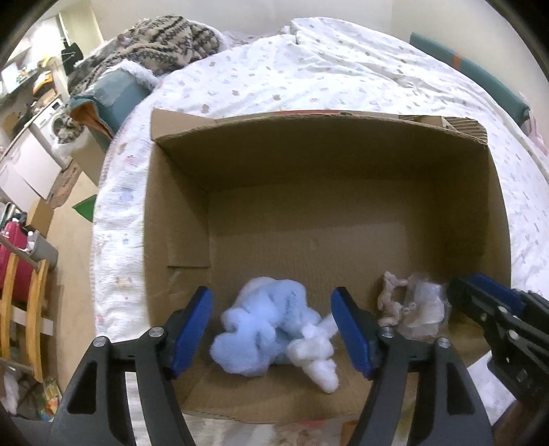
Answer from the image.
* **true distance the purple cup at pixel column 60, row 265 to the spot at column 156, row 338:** No purple cup in this image.
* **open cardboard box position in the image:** column 308, row 151
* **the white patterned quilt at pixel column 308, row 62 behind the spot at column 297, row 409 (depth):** 16.8 inches.
